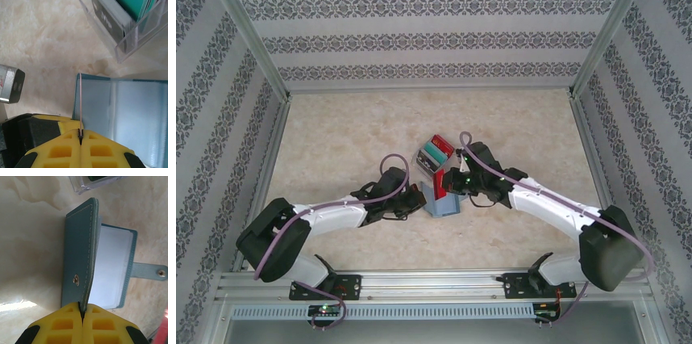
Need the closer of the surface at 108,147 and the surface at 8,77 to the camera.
That's the surface at 108,147.
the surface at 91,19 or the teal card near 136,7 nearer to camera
It looks like the teal card near 136,7 is nearer.
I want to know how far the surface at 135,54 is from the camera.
About 7.7 inches.
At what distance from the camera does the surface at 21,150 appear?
6.0 inches from the camera.
